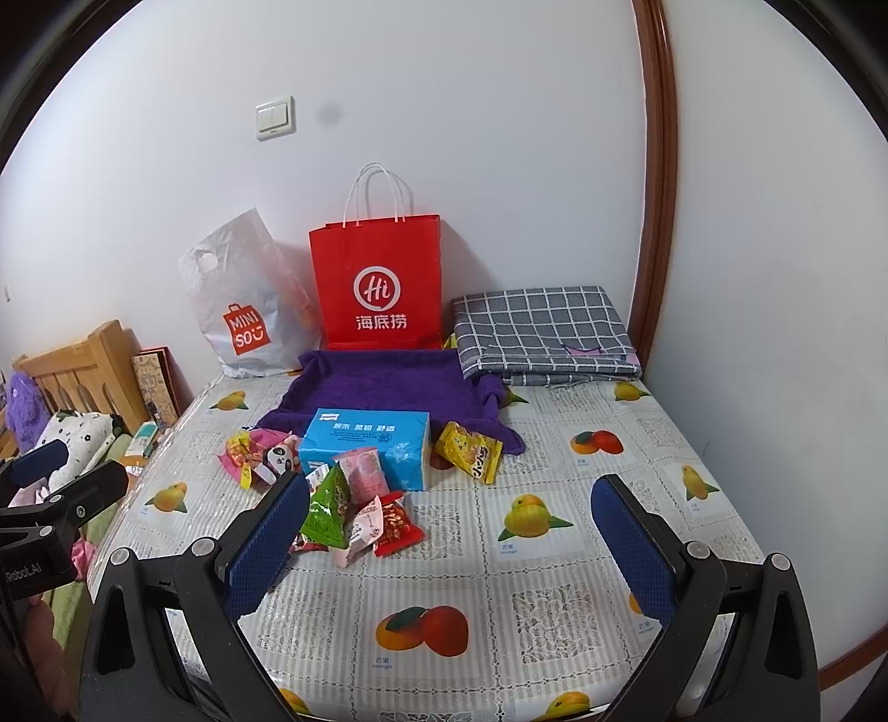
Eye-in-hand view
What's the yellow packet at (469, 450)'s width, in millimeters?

51 mm, roughly.

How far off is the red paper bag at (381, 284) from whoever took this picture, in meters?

That's 0.579 m.

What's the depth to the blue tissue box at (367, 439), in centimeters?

That's 39.1 cm.

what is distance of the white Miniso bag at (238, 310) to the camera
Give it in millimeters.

Somewhere near 545 mm.

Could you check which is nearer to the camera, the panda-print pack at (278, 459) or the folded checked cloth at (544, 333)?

The closer one is the panda-print pack.

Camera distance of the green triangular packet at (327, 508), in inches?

It's roughly 12.0 in from the lens.

